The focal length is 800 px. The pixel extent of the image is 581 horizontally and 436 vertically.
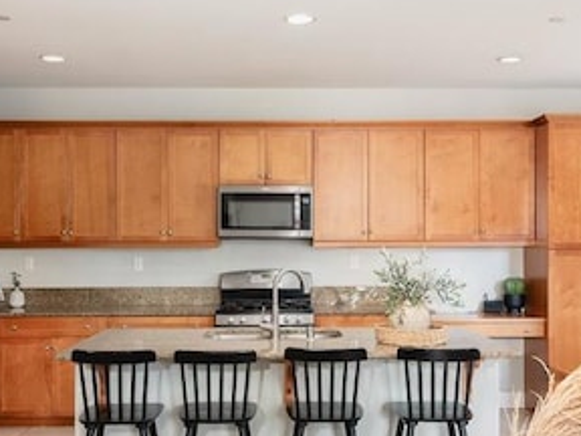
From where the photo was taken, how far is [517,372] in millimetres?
6434

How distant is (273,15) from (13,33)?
1590 mm

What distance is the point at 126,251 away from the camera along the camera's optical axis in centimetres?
649

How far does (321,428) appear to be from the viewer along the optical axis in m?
3.94

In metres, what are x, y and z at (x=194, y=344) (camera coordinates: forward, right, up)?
(3.89, -0.47, -0.62)

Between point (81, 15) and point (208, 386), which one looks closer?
point (208, 386)

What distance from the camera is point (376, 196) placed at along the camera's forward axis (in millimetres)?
6188

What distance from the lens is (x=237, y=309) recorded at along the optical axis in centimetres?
614

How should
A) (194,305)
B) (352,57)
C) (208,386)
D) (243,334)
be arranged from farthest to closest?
(194,305) → (352,57) → (243,334) → (208,386)

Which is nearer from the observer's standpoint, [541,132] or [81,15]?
[81,15]

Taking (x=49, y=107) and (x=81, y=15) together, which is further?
(x=49, y=107)

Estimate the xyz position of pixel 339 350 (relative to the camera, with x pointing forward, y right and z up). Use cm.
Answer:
(349, 22, -58)

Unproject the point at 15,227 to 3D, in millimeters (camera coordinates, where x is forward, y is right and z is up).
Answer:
(6164, -2119, -72)

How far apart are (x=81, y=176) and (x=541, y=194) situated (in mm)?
3537

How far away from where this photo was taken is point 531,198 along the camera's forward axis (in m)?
6.19

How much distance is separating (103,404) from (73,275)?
9.52 feet

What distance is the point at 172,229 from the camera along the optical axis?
20.3ft

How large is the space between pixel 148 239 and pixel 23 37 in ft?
6.25

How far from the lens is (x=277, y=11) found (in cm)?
426

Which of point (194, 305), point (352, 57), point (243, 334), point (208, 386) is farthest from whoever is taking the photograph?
point (194, 305)

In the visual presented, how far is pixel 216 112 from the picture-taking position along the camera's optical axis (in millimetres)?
6450

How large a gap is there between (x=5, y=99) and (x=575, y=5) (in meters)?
4.46

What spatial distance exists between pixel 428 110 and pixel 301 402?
338cm
